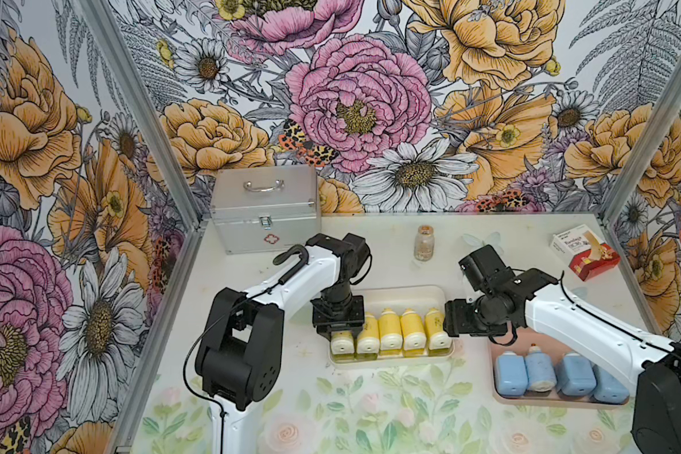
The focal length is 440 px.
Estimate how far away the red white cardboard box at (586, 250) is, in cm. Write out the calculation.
True span: about 14.5 cm
Endpoints: (568, 227), (603, 273)
Span in the image = sqrt((603 - 568)^2 + (273 - 227)^2) = 58 px
Distance from the camera = focal length * true span / span in the image = 440 * 14.5 / 58 = 110.0 cm
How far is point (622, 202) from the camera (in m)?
1.209
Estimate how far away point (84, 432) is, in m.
0.820
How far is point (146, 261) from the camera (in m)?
1.040
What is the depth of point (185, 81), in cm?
96.6
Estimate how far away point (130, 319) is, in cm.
96.8
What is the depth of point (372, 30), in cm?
89.2
